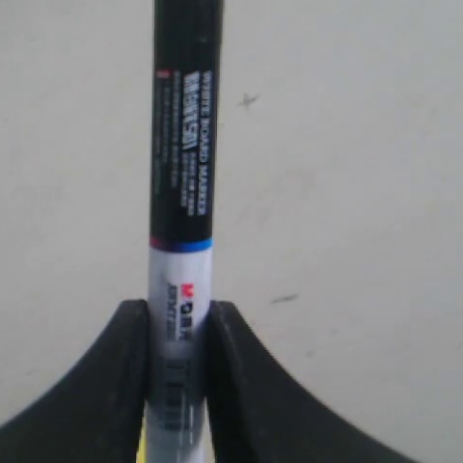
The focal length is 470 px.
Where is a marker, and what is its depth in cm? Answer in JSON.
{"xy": [188, 24], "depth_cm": 8.7}
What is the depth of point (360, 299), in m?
0.238
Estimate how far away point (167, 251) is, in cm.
9.8
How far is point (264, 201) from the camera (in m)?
0.235
